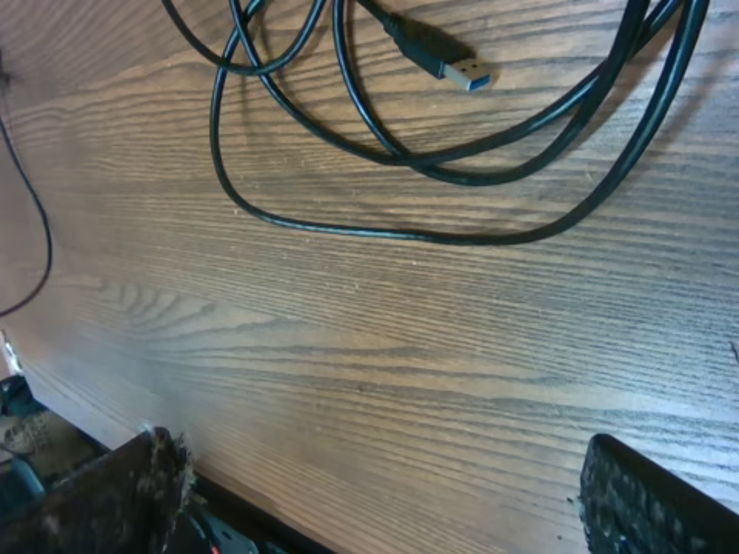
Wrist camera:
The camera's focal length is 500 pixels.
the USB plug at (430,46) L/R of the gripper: right
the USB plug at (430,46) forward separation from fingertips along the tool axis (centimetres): 14
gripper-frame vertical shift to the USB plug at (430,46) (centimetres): up: 7
